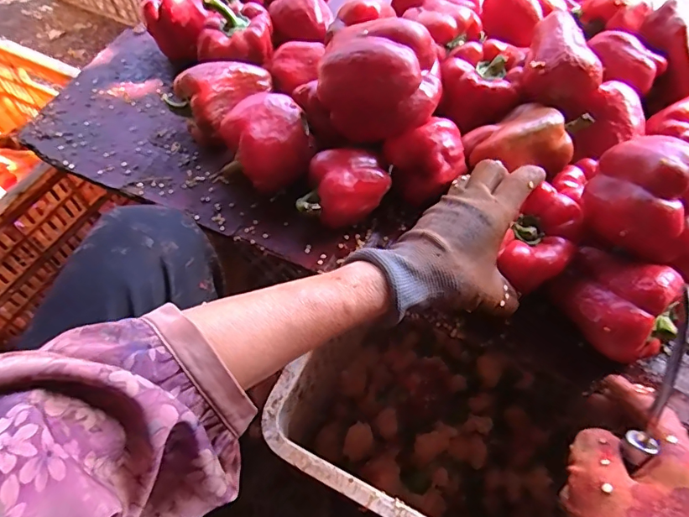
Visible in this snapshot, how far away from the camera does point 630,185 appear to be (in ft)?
1.096

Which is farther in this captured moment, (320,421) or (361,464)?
(320,421)

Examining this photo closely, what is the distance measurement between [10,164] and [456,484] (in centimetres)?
77.6

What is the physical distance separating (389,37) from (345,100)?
0.202 ft

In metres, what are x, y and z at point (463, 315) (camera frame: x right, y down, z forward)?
(0.102, 0.048, 0.406)

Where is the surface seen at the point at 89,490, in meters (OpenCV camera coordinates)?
(-0.114, 0.104, 0.213)

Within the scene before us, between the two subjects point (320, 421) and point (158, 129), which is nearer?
point (158, 129)

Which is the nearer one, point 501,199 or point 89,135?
point 501,199

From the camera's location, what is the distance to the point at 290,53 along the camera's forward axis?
48.9 cm

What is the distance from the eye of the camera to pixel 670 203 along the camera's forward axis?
0.322 meters

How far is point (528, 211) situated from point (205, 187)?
305 mm

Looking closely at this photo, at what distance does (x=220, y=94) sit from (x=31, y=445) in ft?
1.140

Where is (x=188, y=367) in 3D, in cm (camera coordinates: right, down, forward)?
(-8.9, 6.2, 27.0)

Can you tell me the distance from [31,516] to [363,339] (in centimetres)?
53.9

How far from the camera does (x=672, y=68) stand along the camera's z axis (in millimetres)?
474

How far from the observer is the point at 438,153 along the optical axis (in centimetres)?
41.2

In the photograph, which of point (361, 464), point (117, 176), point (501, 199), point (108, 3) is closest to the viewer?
point (501, 199)

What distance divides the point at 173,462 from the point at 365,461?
33.3cm

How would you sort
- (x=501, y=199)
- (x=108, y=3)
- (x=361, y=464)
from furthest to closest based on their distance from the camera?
1. (x=108, y=3)
2. (x=361, y=464)
3. (x=501, y=199)

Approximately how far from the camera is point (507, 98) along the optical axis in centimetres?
44.8

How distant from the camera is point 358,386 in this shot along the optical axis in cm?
65.2

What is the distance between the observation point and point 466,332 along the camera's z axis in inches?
15.94

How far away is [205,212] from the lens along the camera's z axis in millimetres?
463
